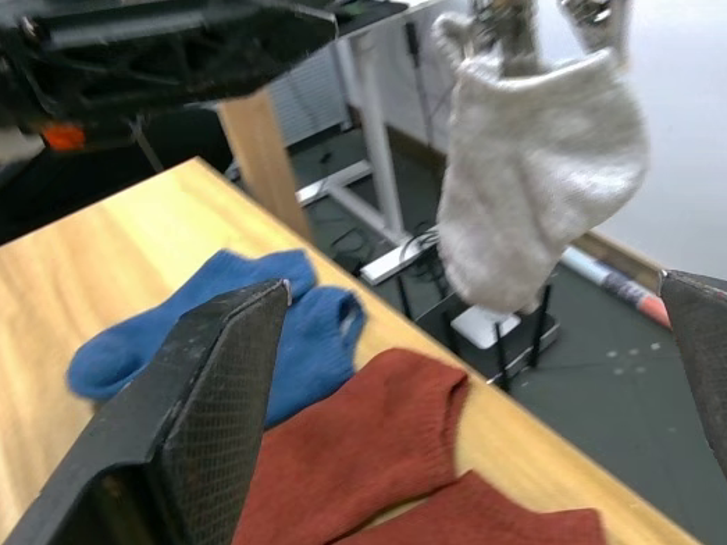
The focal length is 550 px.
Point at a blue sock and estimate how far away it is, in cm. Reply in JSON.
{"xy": [324, 323], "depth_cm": 36.8}
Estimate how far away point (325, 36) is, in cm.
15.2
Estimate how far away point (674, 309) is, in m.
0.101
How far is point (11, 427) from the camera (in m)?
0.346
